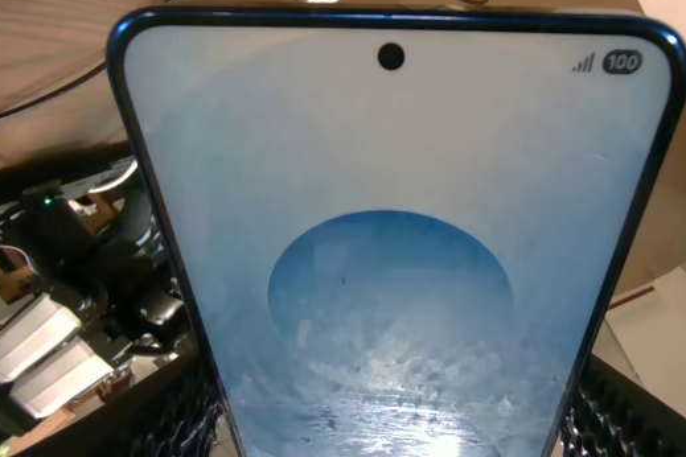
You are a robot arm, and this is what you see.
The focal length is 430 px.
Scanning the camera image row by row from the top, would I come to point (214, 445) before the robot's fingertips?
No
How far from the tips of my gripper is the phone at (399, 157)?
About 5.1 centimetres
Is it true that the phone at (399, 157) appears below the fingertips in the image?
No
